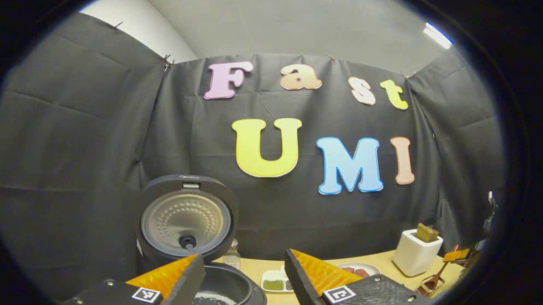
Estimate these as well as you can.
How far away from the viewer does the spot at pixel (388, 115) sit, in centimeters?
88.5 centimeters
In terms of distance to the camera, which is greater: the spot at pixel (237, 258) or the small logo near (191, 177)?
The spot at pixel (237, 258)
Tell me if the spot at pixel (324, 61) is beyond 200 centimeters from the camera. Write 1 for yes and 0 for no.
0
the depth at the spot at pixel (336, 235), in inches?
29.8 inches
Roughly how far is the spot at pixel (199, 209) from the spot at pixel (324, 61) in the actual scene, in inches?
45.3 inches
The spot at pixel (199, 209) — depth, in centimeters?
34.7 centimeters
